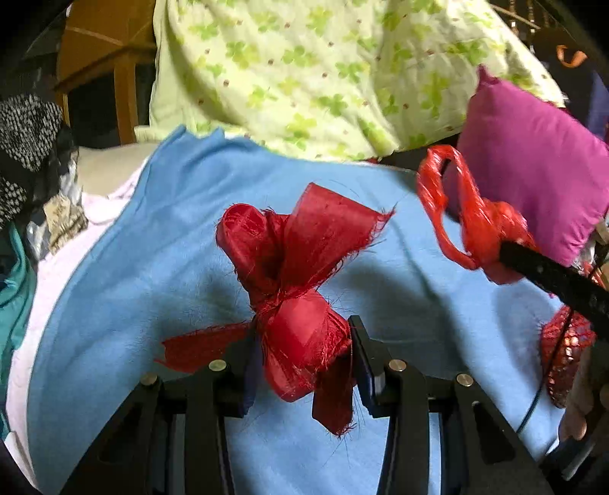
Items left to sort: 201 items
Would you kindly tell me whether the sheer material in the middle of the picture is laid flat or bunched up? It is bunched up.
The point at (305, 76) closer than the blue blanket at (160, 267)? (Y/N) N.
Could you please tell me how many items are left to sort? There are 201 items left to sort.
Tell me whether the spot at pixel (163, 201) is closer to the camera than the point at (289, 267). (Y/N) N.
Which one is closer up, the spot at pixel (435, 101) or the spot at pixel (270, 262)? I'd say the spot at pixel (270, 262).
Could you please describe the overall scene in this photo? A cluttered indoor space is draped with fabrics, including a large blue cloth and a pale yellow-green patterned one. A bunched piece of sheer red fabric is in front of the dark gripper, and a magenta cushion sits toward the right. Other cloth items are piled along the left side.
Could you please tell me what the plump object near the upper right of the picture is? It is a magenta cushion or pillow.
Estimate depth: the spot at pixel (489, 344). Roughly 206mm.
